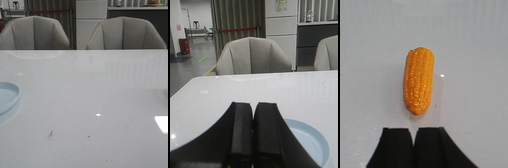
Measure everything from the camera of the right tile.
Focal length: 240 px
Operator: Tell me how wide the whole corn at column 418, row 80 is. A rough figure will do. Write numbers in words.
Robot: Four centimetres
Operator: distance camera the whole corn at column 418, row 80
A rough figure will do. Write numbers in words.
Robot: Thirty-three centimetres
